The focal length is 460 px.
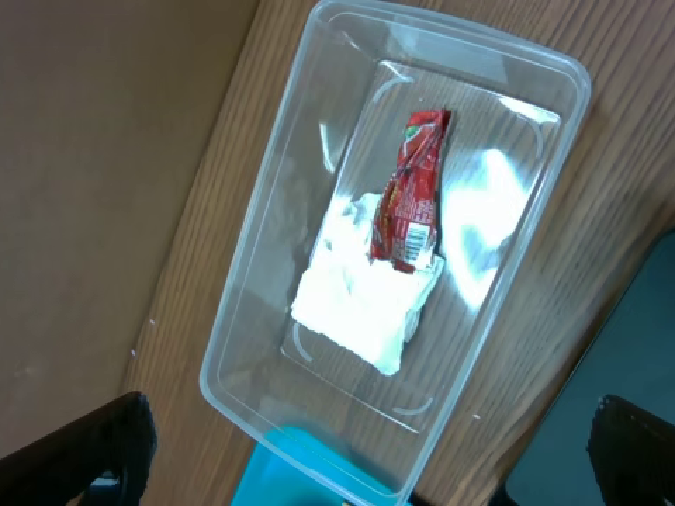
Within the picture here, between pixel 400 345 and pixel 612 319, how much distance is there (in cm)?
16.7

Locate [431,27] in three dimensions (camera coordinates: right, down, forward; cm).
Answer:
(5.9, -14.1, 28.1)

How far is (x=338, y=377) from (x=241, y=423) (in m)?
0.10

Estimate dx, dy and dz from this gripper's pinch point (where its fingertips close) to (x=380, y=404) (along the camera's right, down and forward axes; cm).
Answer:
(3.3, 10.3, 31.8)

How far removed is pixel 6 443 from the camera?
46.5 cm

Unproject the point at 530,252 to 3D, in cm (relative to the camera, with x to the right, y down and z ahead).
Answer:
(15.1, -0.1, 34.5)

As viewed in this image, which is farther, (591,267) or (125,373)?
(125,373)

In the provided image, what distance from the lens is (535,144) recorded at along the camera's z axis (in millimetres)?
336

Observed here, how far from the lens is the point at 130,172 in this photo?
0.42 meters

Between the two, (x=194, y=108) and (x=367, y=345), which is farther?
(x=194, y=108)

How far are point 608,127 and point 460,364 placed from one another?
0.707 ft

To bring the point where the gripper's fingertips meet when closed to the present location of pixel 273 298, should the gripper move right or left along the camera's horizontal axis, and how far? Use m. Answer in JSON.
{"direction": "left", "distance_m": 0.064}

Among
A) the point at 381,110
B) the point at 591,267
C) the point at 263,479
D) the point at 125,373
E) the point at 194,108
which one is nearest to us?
the point at 591,267

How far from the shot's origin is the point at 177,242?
0.51 metres

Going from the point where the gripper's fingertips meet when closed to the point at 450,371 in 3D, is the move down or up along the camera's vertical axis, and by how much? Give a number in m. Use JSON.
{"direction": "down", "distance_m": 0.066}

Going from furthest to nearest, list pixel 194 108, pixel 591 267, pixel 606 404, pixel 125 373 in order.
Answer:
pixel 125 373 → pixel 194 108 → pixel 591 267 → pixel 606 404

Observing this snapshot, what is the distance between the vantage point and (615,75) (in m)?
0.31

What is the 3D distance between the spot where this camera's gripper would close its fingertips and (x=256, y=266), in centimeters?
28.2

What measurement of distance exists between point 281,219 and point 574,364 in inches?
10.09

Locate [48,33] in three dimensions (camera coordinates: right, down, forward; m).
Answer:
(-0.187, -0.144, 0.308)

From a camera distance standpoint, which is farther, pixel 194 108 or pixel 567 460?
pixel 194 108

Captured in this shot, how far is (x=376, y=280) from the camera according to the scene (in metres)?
0.39

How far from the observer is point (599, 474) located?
0.287 ft

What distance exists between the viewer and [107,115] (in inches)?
14.64

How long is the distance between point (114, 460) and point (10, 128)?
320mm

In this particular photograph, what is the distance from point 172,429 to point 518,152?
471 mm

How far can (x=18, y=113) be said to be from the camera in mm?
320
